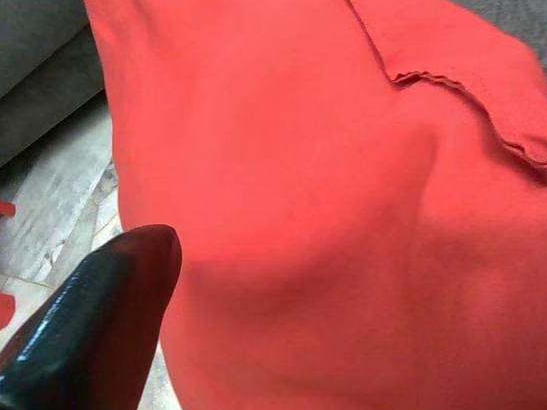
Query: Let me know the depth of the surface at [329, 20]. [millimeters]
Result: 117 millimeters.
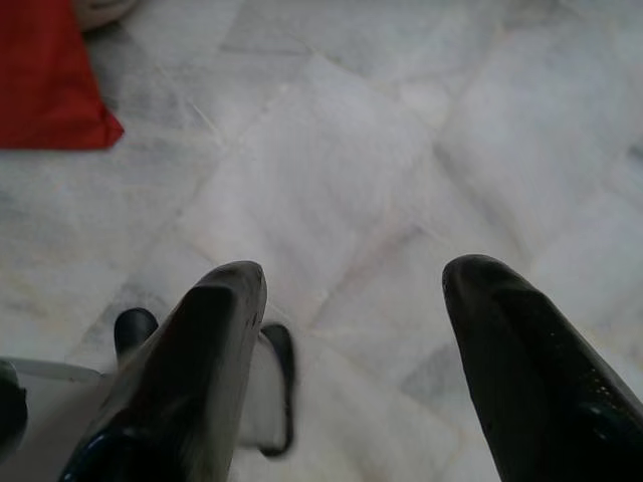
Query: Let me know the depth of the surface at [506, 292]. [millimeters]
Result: 75 millimeters.
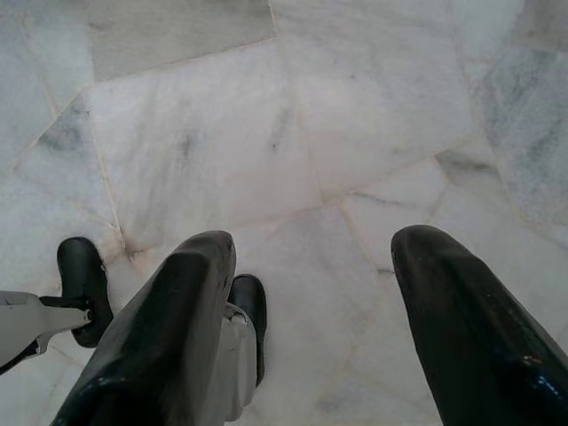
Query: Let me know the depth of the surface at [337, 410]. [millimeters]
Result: 614 millimeters.
